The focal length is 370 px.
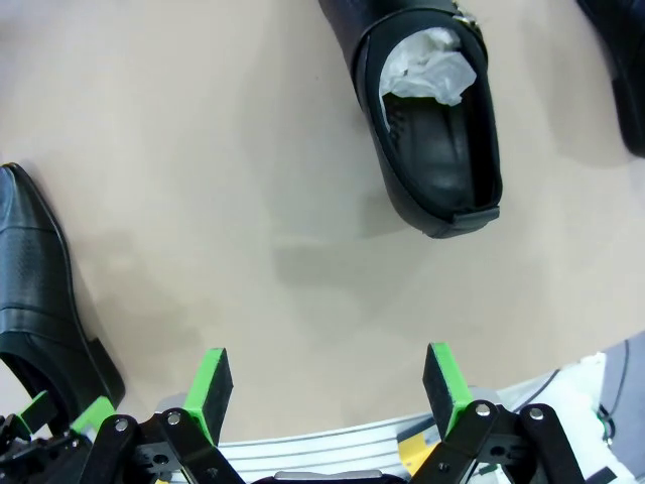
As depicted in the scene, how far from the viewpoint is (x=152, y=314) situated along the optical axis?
30.2 centimetres

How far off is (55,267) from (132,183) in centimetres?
11.2

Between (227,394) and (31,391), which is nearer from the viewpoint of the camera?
(227,394)

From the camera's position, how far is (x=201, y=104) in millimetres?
256

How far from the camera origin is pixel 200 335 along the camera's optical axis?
0.999 ft

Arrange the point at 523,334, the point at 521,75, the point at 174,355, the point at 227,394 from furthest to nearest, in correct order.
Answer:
the point at 174,355, the point at 523,334, the point at 521,75, the point at 227,394

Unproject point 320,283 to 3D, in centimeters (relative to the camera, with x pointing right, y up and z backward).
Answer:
(-0.1, -2.7, -28.7)

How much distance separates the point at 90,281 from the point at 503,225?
1.213ft

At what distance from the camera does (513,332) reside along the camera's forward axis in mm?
289

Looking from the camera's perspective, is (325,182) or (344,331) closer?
(325,182)

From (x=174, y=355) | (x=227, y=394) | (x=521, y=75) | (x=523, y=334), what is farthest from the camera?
(x=174, y=355)

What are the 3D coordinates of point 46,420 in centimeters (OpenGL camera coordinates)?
(-23.7, -14.8, -22.5)

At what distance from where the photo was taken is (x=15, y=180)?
0.25 meters

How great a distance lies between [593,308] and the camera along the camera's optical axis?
28.0 cm

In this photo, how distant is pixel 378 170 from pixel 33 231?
302 mm

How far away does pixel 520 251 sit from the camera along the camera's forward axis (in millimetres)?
271

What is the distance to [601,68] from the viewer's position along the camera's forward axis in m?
0.23

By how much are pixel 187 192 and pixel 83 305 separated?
16.8 centimetres

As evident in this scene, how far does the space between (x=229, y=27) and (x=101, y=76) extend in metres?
0.12

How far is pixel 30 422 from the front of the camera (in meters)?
0.20

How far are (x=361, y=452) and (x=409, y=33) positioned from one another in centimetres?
52.8

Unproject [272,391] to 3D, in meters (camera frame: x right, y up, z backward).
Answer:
(-0.046, -0.130, -0.315)

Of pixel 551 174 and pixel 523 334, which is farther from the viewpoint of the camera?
pixel 523 334
